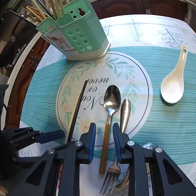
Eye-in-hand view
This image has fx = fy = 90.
**Question:** The surface at (54,129) and the wood-handled spoon at pixel (109,120): which one is nearer to the camera?
**Answer:** the wood-handled spoon at pixel (109,120)

**Question:** Please report the distance between the lens and the tablecloth at pixel (174,128). (Unit: centimeters)
**Answer:** approx. 9.4 cm

**Question:** If you measured straight from the wood-handled spoon at pixel (109,120) to the tablecloth at pixel (174,128) with a ruler, what would you get (centimeters)?
**Answer:** approx. 10.0 cm

**Question:** Give me the depth of the surface at (143,106). (Unit: centimeters)
**Answer:** approx. 12.5 cm

**Question:** From the viewpoint of this shot, is the surface at (145,74) under 28 cm away?
**Answer:** yes

**Question:** Quick one: depth of the surface at (29,121) (centimeters)?
**Answer:** approx. 24.0 cm

